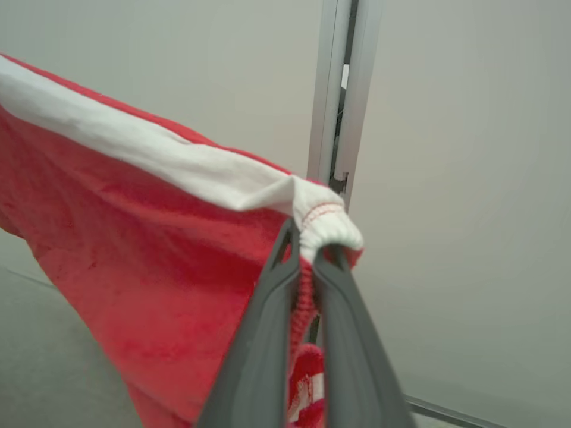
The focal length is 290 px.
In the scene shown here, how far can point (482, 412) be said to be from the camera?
1.695 feet

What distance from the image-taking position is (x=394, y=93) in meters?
0.39

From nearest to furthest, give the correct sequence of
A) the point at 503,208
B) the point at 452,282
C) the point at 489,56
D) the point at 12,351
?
the point at 12,351 < the point at 489,56 < the point at 503,208 < the point at 452,282

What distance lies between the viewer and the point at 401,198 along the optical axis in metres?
0.43

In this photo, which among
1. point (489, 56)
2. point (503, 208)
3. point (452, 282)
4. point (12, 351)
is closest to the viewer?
point (12, 351)

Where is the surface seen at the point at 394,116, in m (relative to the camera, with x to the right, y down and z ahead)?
(0.153, -0.138, 0.399)

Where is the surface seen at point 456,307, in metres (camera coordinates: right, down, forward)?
(0.285, 0.156, 0.465)

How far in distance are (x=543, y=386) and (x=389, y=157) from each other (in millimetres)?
481

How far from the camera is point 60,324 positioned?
32.8cm

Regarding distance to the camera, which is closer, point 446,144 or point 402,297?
point 446,144

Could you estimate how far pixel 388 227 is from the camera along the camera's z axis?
459 mm

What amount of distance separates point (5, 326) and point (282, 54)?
0.46 m

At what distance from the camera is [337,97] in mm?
419

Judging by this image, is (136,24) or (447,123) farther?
(136,24)

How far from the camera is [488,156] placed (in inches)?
14.66

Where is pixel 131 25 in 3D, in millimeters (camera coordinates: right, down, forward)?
(-251, -307, 483)

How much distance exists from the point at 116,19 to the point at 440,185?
583 mm

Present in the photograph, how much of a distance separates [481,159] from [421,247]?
157 millimetres

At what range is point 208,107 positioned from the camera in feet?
1.60

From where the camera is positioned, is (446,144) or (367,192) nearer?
(446,144)

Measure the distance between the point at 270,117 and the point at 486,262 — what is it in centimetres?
40.2

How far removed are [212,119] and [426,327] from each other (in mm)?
517

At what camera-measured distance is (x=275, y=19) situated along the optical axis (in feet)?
1.33
